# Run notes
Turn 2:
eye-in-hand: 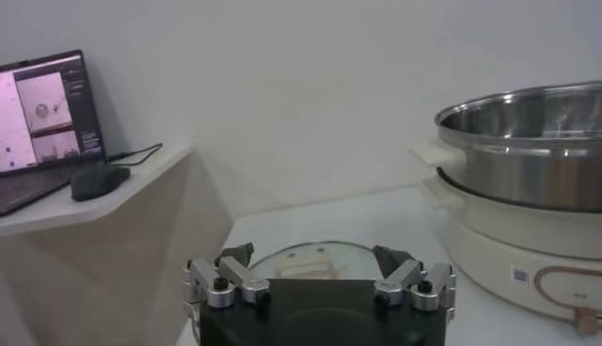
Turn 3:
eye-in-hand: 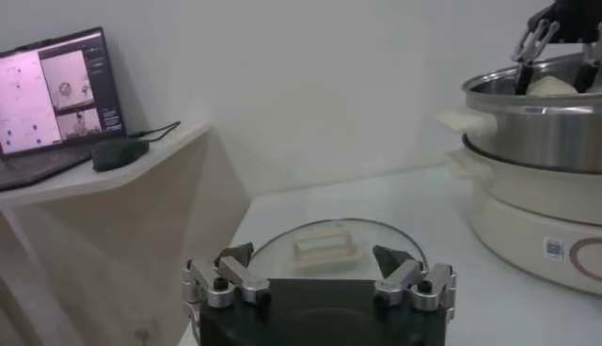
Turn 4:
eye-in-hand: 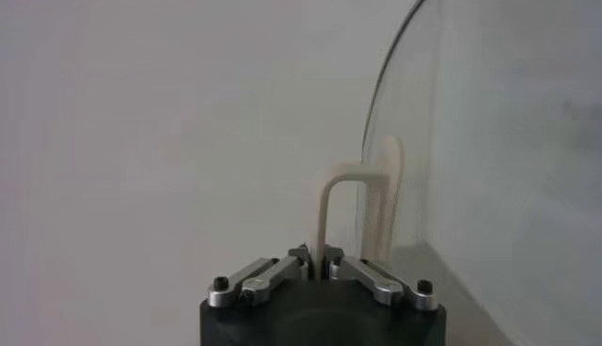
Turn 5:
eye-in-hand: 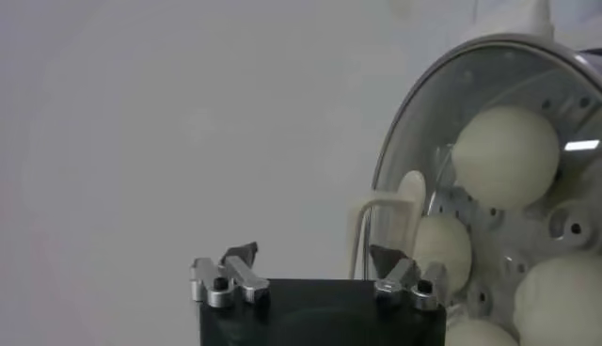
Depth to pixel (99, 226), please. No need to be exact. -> approximately 0.49 m
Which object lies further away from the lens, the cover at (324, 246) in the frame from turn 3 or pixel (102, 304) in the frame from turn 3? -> pixel (102, 304) in the frame from turn 3
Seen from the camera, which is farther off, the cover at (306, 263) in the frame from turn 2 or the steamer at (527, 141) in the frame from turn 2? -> the cover
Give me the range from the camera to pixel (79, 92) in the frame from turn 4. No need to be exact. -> approximately 0.52 m
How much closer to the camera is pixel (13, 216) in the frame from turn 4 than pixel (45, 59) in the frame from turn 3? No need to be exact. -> 0.12 m
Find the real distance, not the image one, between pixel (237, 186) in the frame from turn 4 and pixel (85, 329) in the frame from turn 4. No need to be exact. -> approximately 0.49 m
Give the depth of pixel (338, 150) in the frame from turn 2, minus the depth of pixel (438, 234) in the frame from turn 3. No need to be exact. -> 0.24 m
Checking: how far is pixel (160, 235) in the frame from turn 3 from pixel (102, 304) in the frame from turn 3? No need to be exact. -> approximately 0.36 m
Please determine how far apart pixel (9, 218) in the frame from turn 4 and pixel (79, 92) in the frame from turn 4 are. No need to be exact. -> approximately 0.30 m
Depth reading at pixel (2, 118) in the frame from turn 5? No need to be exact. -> approximately 0.47 m
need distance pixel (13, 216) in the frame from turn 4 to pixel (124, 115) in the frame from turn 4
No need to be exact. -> approximately 0.31 m
